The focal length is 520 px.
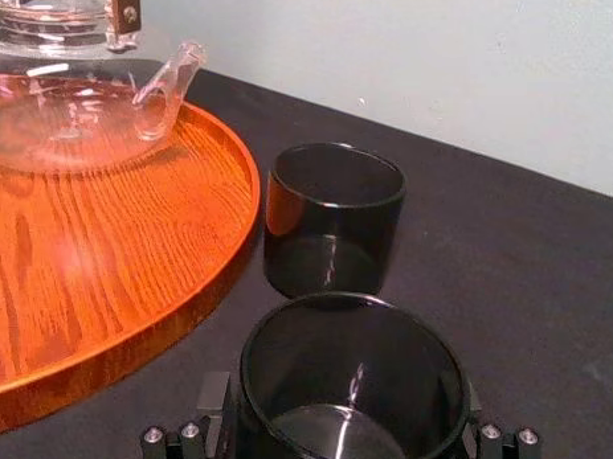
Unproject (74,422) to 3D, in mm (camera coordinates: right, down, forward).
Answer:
(-86, 72, 194)

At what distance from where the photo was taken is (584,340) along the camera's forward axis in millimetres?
257

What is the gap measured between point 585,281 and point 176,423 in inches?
9.43

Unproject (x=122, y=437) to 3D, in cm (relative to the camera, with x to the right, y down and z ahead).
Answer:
(-6.7, 7.6, 19.1)

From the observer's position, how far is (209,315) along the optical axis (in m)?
0.248

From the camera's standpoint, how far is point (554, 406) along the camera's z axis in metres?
0.220

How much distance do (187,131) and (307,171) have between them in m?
0.160

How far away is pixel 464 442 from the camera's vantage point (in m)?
0.152

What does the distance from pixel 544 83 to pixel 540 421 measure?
275mm

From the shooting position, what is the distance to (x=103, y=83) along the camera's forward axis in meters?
0.305

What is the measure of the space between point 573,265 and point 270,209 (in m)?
0.192

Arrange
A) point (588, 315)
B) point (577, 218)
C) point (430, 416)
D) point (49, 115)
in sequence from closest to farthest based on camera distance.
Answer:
1. point (430, 416)
2. point (588, 315)
3. point (49, 115)
4. point (577, 218)

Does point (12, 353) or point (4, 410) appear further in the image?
point (12, 353)

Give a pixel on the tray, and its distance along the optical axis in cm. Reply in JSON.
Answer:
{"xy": [52, 304], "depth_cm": 23.7}

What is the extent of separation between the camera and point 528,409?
8.56 inches

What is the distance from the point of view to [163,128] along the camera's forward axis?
33.1 centimetres

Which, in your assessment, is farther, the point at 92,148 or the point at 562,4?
the point at 562,4

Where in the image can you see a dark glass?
(351,369)

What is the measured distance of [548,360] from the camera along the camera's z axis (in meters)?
0.243
